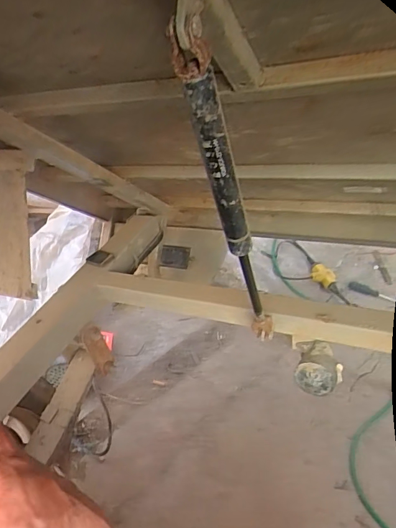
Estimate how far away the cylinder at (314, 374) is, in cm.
55.9
